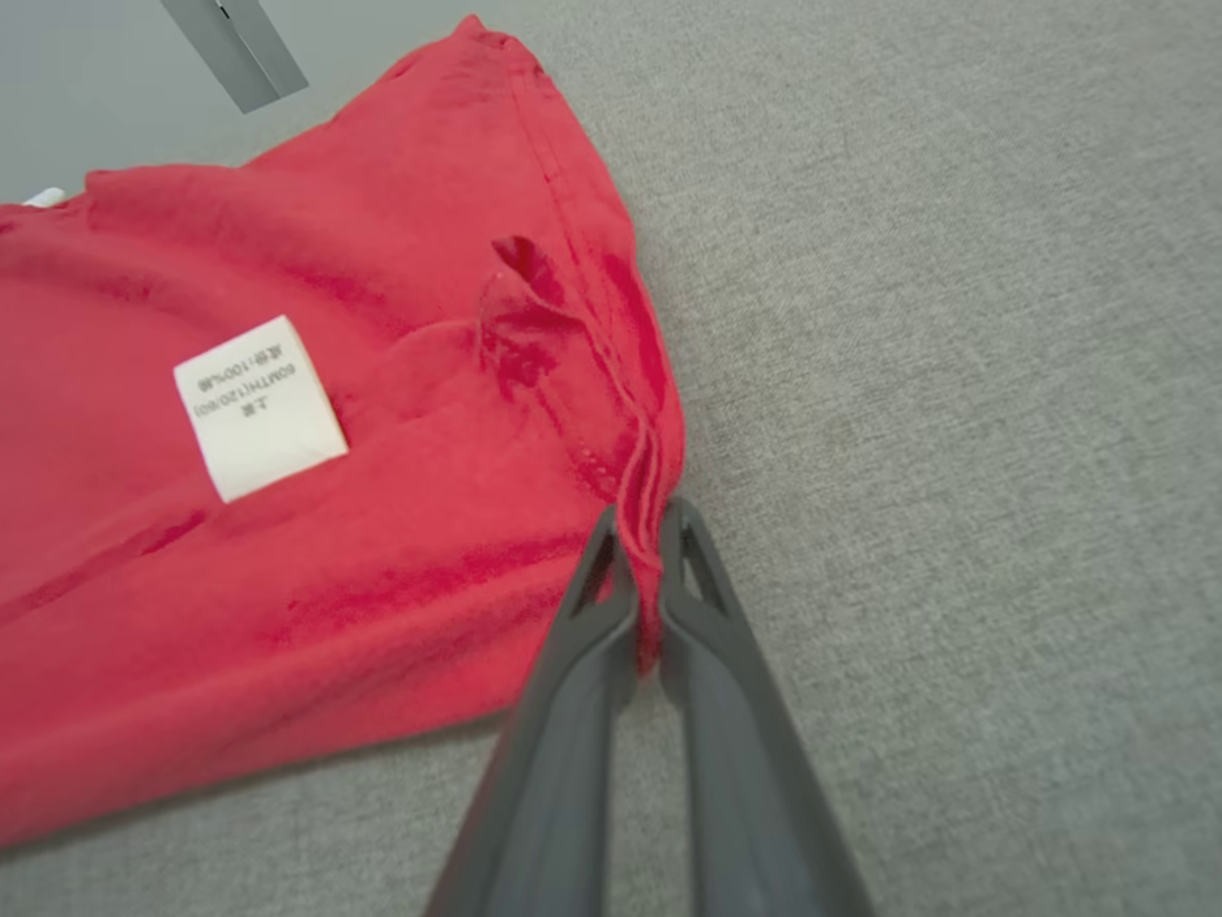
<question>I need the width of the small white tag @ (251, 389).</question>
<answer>I'd say 2.7 centimetres.</answer>
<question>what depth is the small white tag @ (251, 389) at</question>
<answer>Somewhere near 12.9 centimetres.</answer>
